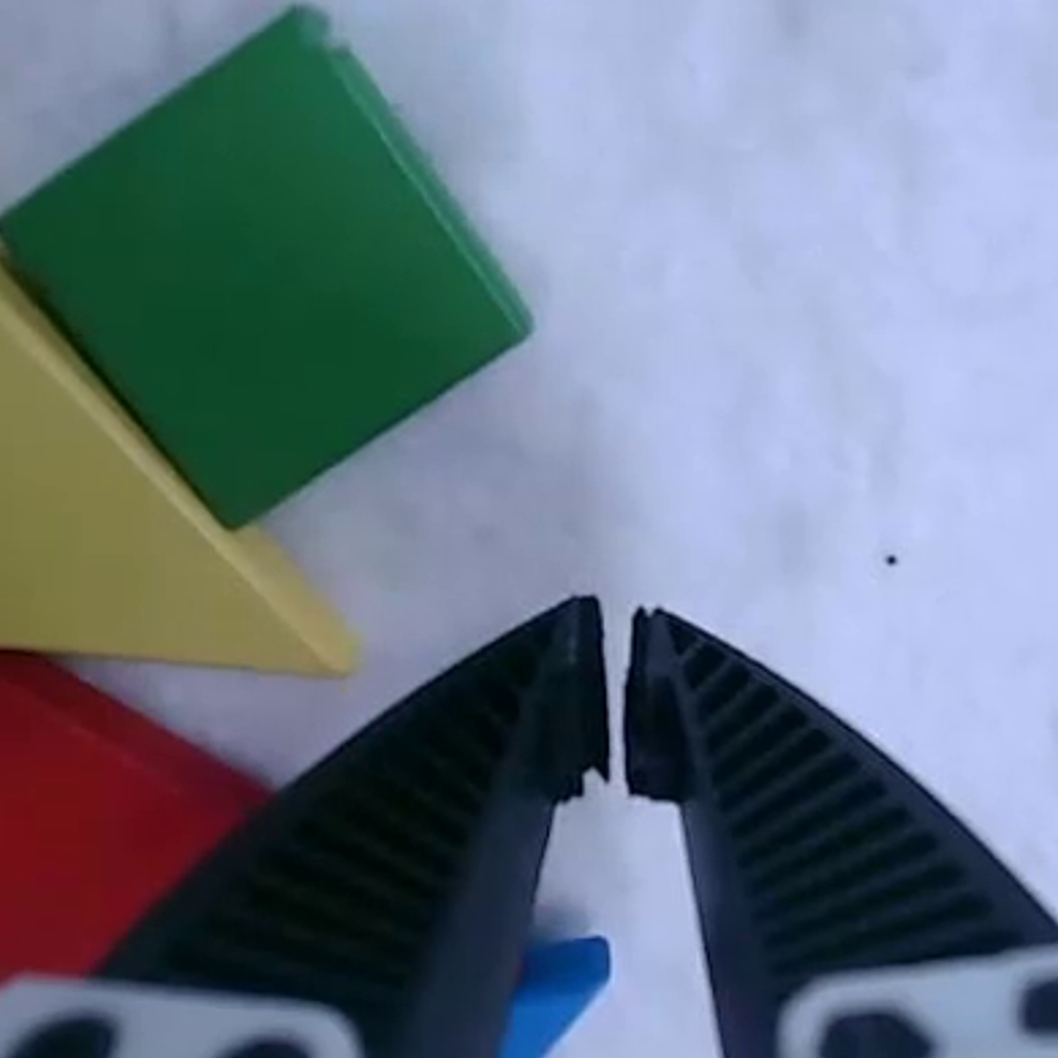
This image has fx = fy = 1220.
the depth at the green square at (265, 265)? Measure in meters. 0.113 m
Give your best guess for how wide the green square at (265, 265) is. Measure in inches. 1.4 in
